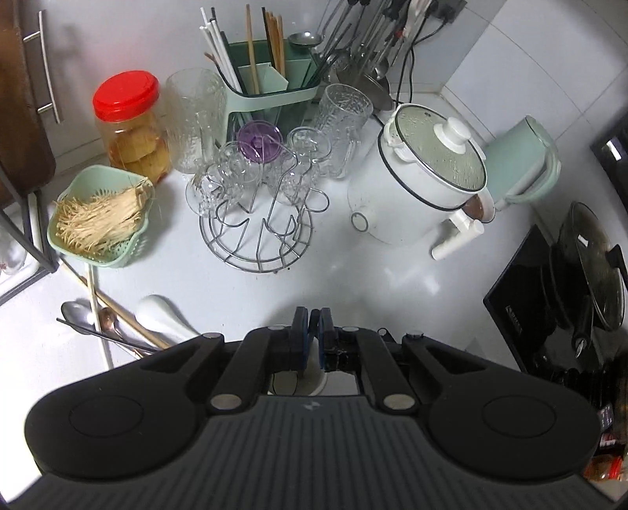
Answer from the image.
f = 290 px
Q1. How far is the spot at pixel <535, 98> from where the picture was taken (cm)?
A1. 62.1 cm.

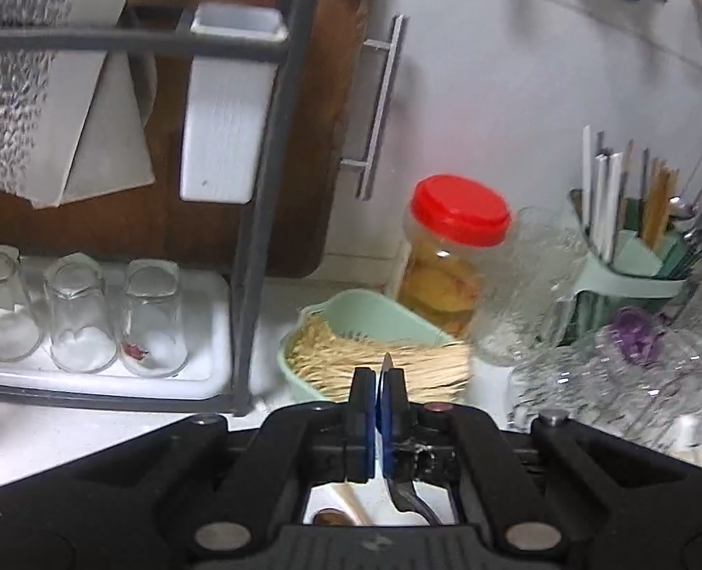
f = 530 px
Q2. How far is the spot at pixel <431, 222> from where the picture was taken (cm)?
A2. 44.5 cm.

